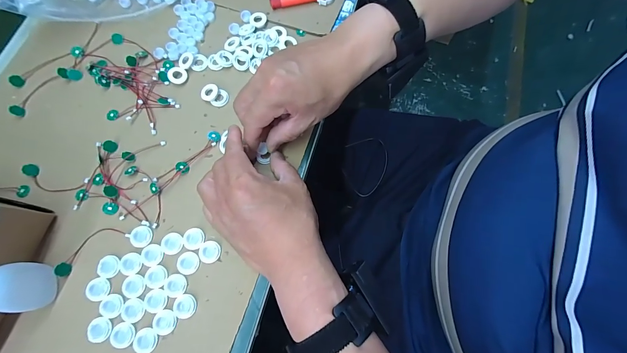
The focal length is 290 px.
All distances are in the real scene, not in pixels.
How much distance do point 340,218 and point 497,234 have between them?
24.8cm

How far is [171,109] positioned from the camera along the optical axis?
1.198ft

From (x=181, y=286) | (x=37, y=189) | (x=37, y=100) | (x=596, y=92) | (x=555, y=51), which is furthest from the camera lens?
(x=555, y=51)

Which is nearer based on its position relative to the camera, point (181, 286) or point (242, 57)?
point (181, 286)

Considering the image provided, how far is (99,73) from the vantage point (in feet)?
1.24

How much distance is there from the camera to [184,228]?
323 millimetres

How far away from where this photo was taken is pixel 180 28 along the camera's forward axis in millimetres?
393

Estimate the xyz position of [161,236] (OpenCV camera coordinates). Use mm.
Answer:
(-167, 66, 320)

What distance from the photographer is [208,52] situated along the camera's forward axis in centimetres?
38.7

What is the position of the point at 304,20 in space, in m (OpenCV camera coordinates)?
(-0.013, -0.212, 0.396)

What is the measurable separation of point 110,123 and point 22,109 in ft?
0.38

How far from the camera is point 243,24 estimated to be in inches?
15.57

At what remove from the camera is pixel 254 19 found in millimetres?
393

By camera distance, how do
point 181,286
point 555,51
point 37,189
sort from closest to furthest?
point 181,286
point 37,189
point 555,51

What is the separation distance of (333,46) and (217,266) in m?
0.25

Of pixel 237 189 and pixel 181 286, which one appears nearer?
pixel 237 189

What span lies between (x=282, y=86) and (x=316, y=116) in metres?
0.05

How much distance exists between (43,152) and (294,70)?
32.4cm

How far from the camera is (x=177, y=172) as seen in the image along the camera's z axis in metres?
0.34

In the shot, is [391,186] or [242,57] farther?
[391,186]

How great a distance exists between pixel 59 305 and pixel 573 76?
1702mm

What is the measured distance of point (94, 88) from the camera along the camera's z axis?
0.38m

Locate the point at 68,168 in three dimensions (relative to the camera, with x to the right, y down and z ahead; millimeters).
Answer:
(-290, -9, 344)
